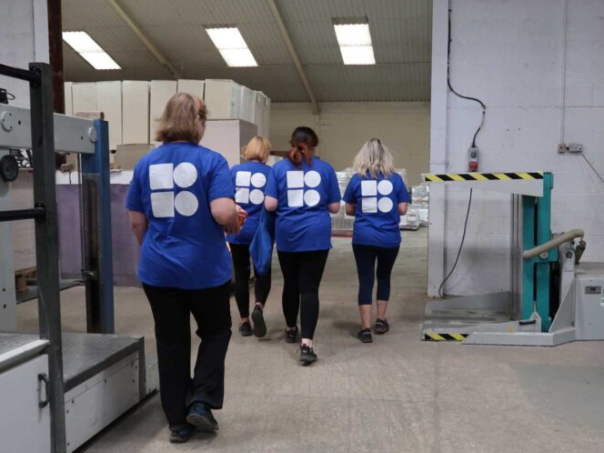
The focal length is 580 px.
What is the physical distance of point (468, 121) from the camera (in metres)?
5.84

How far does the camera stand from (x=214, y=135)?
7.18 metres

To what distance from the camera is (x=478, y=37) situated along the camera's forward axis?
578 cm

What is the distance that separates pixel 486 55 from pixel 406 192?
233cm

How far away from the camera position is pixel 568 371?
366 centimetres

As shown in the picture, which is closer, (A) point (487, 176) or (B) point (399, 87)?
(A) point (487, 176)

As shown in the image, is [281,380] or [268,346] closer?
[281,380]

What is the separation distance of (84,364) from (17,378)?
48cm

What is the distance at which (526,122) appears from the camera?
5707 millimetres

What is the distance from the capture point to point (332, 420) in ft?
9.75

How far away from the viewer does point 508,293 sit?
5.28 metres

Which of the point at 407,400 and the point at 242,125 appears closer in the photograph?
the point at 407,400

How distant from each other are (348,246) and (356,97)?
504 cm

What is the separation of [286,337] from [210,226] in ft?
6.77

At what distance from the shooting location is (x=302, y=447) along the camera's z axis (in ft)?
8.79

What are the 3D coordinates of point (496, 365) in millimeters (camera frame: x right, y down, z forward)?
(1320, 942, 3821)

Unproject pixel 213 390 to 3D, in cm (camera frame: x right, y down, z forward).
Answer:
(-41, 77, 275)

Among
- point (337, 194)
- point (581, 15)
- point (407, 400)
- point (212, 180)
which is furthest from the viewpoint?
point (581, 15)

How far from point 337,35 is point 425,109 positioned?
415cm

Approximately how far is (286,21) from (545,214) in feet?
23.9

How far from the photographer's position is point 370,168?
4.28 metres

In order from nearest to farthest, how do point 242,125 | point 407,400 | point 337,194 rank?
point 407,400
point 337,194
point 242,125

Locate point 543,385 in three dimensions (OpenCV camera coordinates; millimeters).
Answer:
(1481, 973, 3425)
